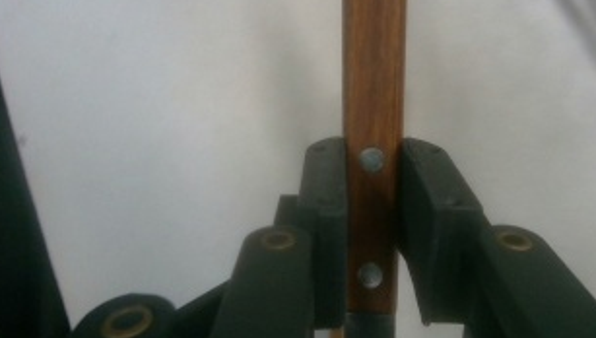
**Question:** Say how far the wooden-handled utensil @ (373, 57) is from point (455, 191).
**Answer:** approx. 31mm

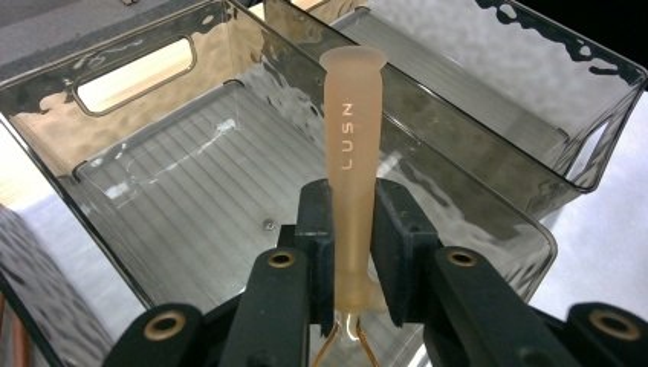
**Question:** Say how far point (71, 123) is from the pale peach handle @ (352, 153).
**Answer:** approx. 218mm

